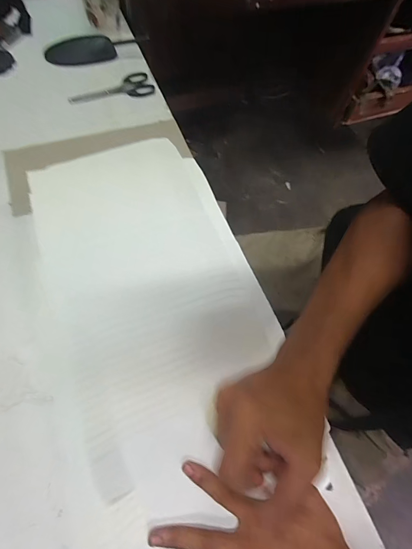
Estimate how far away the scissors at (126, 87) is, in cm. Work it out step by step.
Edge pixels: (68, 98), (155, 90)
True size across the view ≈ 16.0 cm
Apparent size = sqrt((155 - 68)^2 + (98 - 90)^2) = 87 px
Focal length ≈ 300 px
Distance from the camera = focal length * true size / apparent size = 300 * 16.0 / 87 = 55.2 cm
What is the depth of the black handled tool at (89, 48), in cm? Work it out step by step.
Edge pixels: (44, 54), (148, 39)
True size across the view ≈ 20.3 cm
Apparent size = sqrt((148 - 44)^2 + (54 - 39)^2) = 105 px
Distance from the camera = focal length * true size / apparent size = 300 * 20.3 / 105 = 58.0 cm
